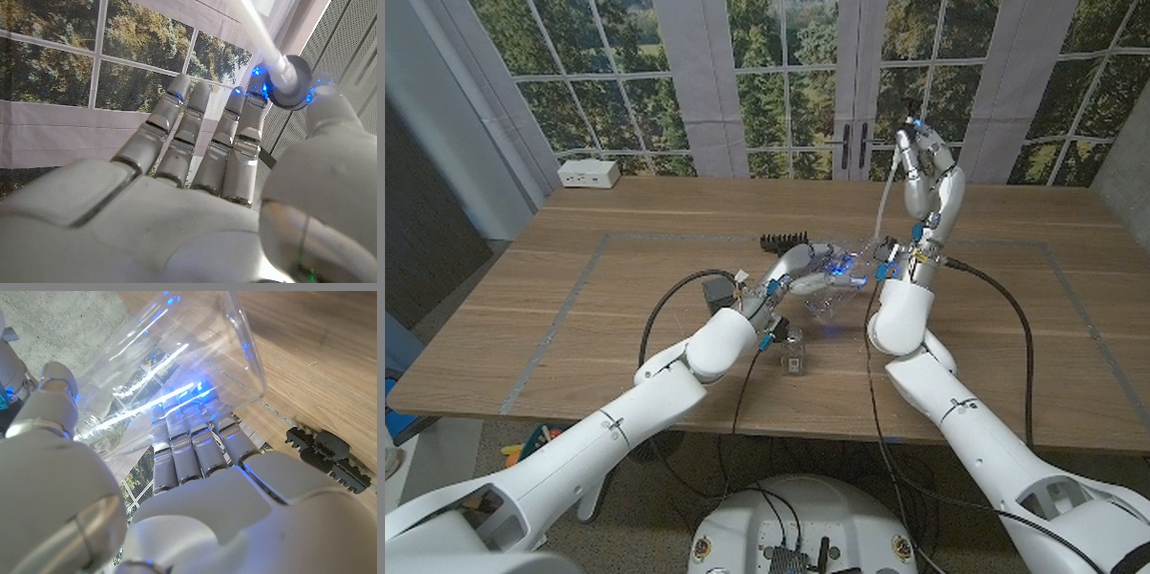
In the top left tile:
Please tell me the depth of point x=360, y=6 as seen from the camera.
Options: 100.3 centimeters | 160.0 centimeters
100.3 centimeters
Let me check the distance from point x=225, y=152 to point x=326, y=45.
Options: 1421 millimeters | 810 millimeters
1421 millimeters
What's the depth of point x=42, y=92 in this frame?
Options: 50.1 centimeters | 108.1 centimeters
50.1 centimeters
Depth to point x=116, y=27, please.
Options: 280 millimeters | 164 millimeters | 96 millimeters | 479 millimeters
479 millimeters
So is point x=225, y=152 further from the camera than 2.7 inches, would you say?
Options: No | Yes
Yes
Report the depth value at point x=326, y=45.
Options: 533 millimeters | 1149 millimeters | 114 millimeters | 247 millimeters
1149 millimeters
